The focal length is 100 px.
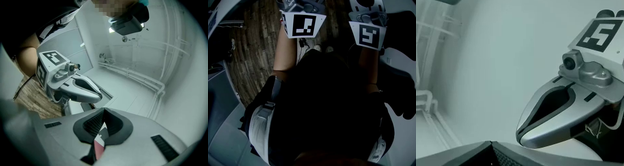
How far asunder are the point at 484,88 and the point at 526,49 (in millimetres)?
732

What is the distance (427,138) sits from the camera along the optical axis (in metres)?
0.937

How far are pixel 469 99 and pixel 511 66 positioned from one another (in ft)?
2.683

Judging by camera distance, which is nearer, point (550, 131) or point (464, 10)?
point (550, 131)

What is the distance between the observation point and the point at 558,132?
0.104 m

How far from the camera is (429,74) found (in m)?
1.568

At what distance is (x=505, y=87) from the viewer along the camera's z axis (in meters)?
1.221

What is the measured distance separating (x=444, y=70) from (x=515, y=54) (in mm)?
1501

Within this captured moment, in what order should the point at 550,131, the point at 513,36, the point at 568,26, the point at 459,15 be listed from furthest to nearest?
the point at 459,15 > the point at 513,36 > the point at 568,26 > the point at 550,131

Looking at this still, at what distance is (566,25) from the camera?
99.9cm

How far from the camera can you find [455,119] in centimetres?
152.3

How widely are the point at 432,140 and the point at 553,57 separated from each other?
1.874 m

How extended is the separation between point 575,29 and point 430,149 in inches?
86.77

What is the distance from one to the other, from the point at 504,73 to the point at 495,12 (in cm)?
91.2

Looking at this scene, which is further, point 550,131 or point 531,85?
point 531,85

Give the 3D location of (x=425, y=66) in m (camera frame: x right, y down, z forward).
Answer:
(-1.777, -0.358, 1.428)

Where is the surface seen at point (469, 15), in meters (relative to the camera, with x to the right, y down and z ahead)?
(-0.790, -1.201, 1.461)

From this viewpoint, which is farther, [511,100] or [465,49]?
[465,49]

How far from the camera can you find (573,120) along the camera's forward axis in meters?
0.102

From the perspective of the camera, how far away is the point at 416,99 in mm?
1227

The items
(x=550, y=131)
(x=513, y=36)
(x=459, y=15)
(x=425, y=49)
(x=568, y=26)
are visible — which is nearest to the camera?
(x=550, y=131)

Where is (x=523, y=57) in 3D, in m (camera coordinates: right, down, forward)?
(0.043, -0.284, 1.158)

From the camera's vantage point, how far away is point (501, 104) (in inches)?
48.63
